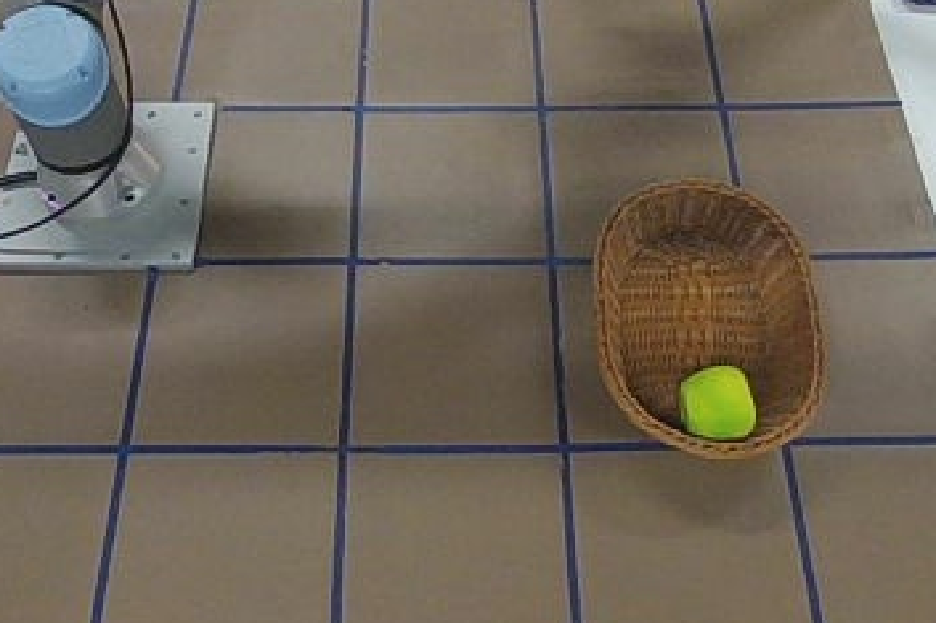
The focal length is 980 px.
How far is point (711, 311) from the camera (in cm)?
112.2
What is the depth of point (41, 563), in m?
1.00
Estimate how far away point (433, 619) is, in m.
0.98
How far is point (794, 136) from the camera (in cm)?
127.3
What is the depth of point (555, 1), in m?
1.40
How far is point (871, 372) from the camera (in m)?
1.10
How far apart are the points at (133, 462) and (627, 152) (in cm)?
71.0
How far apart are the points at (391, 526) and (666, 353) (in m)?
0.36
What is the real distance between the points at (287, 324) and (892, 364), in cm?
69.4
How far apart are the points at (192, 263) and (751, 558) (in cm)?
71.7
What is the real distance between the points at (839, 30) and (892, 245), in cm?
35.5
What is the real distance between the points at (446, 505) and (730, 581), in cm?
29.9
